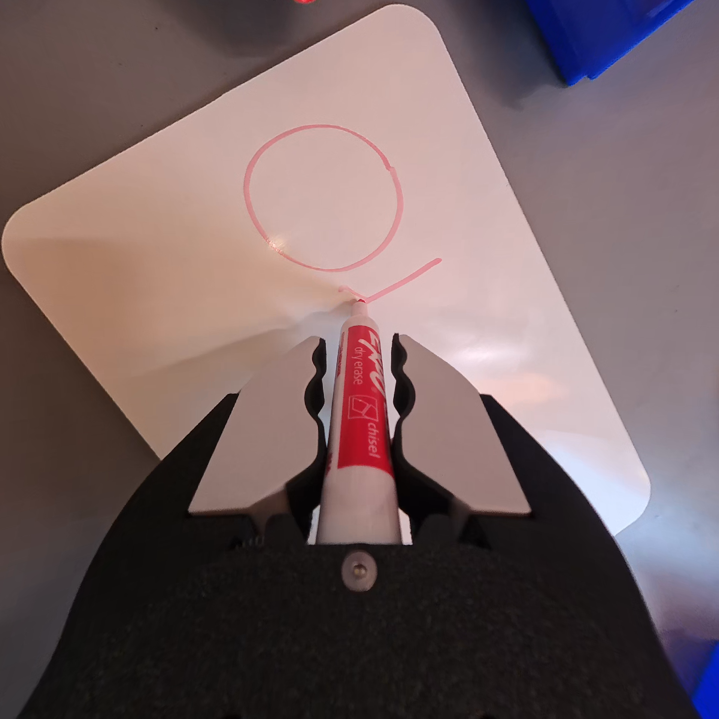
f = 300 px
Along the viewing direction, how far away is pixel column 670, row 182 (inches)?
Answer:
Roughly 7.0in.
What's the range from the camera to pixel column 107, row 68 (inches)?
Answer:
Depth: 5.3in.
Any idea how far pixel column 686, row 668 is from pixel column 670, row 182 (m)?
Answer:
About 0.330m.
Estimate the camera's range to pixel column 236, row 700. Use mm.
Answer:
Roughly 38mm.
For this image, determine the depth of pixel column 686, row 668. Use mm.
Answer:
Somewhere near 215mm.
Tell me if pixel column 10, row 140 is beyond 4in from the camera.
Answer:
yep
